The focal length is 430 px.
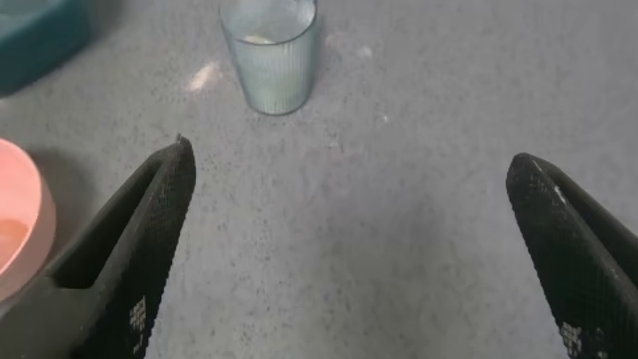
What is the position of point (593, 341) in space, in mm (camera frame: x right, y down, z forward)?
(54, 32, 84)

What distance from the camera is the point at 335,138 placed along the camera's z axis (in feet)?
1.420

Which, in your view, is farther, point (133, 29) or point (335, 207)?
point (133, 29)

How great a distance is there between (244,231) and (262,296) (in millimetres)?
61

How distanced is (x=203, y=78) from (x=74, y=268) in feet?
1.368

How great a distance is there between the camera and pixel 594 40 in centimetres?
49.9

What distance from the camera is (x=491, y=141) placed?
1.419 ft

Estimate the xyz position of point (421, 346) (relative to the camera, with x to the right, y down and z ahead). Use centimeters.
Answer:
(8.1, 13.3, 34.1)

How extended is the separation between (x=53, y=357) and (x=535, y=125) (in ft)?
1.537

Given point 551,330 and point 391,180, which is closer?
point 551,330

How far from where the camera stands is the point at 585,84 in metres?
0.468

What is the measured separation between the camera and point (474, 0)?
52.7 centimetres

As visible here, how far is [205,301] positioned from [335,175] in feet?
0.534

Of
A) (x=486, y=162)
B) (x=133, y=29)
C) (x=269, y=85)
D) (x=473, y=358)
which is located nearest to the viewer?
(x=473, y=358)

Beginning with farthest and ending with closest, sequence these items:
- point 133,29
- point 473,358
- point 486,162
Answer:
1. point 133,29
2. point 486,162
3. point 473,358

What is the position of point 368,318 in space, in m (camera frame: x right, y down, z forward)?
(0.040, 0.114, 0.351)

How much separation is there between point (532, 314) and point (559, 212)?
11.86 inches

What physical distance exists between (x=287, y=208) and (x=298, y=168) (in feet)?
0.140

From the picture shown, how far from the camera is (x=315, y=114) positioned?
17.59 inches

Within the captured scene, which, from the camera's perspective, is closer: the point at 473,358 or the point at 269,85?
the point at 473,358

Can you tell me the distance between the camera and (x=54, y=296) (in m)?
0.072

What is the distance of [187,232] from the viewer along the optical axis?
385mm

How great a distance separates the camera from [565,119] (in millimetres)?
445
